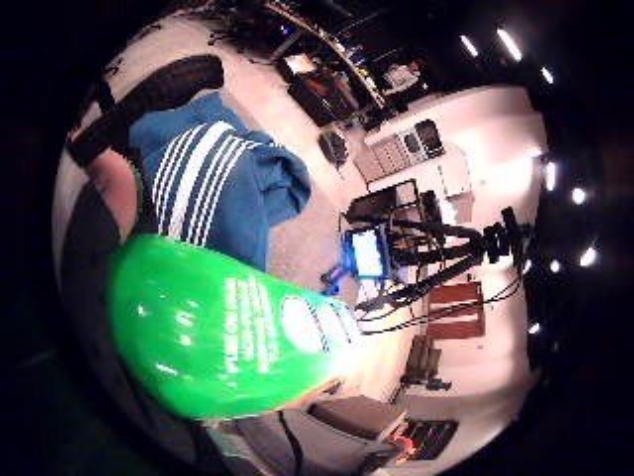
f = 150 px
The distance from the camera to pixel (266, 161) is 166mm.
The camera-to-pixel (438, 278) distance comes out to 264mm.
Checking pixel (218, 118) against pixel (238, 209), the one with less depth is pixel (238, 209).
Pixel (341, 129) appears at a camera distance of 1834mm.
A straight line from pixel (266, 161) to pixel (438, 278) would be 388mm long.
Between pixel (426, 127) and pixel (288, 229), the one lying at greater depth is pixel (426, 127).
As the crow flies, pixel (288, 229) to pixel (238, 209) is 156mm.
